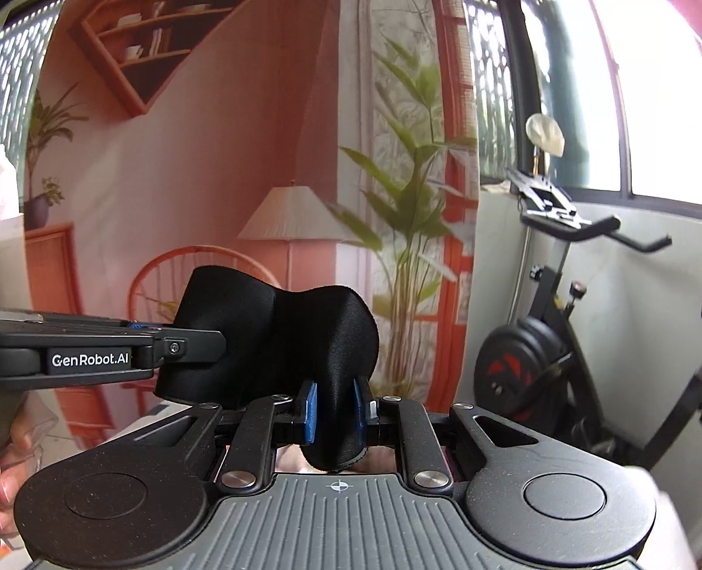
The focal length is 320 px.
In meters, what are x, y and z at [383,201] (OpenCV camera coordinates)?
(0.114, -0.248, 0.749)

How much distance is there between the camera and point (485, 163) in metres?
1.344

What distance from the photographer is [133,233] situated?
2.125 ft

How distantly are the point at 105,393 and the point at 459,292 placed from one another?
1.023m

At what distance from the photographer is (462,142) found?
2.431 feet

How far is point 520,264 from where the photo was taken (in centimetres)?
123.6

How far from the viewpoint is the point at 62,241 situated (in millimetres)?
598

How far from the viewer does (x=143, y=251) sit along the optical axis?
665 millimetres

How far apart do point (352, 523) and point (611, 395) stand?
49.30 inches

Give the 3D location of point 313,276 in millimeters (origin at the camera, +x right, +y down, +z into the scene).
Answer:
(-51, -71, 767)

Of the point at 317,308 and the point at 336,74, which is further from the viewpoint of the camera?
the point at 336,74

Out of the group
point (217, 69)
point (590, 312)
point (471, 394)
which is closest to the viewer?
point (217, 69)

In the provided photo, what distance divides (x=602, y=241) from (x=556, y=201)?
0.865 feet

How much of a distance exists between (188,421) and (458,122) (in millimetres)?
904

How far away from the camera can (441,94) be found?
695mm

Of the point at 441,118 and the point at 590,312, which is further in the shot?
the point at 590,312

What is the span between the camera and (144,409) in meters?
0.773

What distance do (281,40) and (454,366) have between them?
3.278 ft

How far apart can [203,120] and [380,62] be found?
0.452 metres

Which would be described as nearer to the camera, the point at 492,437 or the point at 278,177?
the point at 492,437

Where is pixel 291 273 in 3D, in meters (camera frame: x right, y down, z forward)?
(-0.102, -0.076, 0.756)

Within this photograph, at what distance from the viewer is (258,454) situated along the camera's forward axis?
0.218 ft

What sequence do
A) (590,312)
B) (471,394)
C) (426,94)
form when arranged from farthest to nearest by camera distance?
(471,394) > (590,312) > (426,94)
